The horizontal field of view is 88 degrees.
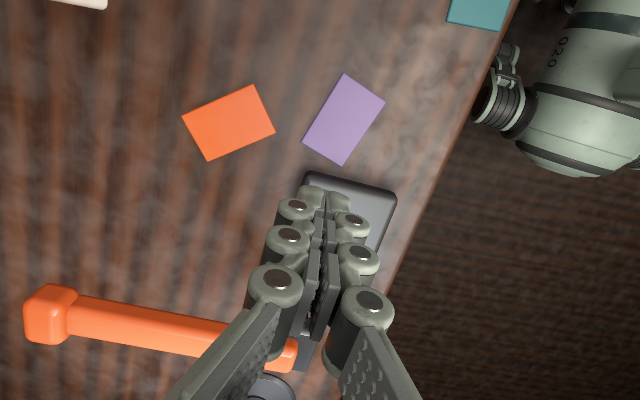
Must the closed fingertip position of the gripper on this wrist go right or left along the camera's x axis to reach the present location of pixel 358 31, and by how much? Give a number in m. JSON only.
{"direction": "right", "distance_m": 0.044}

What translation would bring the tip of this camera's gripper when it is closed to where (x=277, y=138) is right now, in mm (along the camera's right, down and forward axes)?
(-54, -90, 280)

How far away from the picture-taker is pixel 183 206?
0.466 metres

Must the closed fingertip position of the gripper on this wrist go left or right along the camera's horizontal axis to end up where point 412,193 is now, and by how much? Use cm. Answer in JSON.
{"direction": "right", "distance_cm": 12.9}

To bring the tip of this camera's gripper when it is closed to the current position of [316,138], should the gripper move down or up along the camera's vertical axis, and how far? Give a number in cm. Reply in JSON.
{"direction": "up", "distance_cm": 9.0}

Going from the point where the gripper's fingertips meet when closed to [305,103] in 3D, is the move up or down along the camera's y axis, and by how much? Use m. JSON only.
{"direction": "up", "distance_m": 0.130}

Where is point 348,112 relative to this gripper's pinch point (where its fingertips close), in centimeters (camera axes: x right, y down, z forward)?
(3.6, -11.9, 26.4)

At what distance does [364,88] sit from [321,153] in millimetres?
95

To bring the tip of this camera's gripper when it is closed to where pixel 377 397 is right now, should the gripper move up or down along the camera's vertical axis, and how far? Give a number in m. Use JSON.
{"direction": "down", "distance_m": 0.033}

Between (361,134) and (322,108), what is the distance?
0.059 m

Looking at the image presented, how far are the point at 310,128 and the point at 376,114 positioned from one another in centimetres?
8.4

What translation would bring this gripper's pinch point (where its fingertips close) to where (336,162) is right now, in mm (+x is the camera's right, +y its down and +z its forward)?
(22, -61, 290)

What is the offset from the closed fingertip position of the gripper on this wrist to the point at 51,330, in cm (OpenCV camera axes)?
(-23.6, 10.4, 14.6)

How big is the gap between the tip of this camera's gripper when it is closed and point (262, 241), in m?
0.356

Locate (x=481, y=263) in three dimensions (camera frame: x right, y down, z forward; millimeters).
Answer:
(703, 276, 1458)

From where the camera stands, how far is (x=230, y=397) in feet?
0.216

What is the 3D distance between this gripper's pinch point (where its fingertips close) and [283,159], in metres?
0.303

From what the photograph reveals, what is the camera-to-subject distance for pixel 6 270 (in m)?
0.504

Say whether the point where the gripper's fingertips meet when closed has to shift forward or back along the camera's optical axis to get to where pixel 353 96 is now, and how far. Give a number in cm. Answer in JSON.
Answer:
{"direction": "forward", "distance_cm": 25.6}

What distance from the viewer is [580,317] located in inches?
62.80
